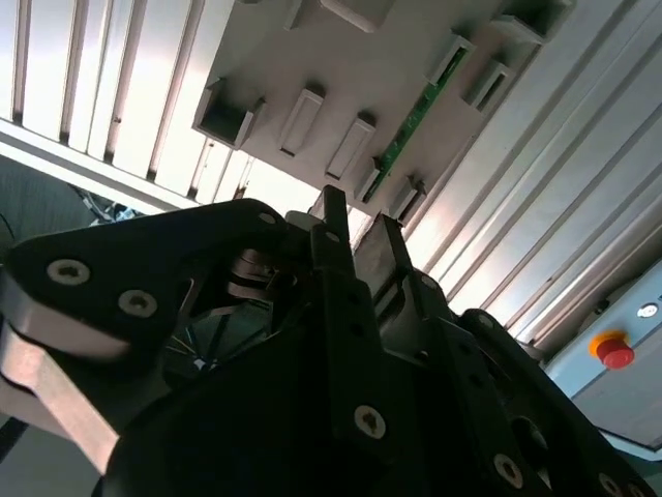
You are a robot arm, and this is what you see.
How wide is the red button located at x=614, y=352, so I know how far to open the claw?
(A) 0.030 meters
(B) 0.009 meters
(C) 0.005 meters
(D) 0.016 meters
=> (A)
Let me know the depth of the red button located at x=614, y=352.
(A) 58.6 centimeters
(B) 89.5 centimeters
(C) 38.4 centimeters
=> (C)
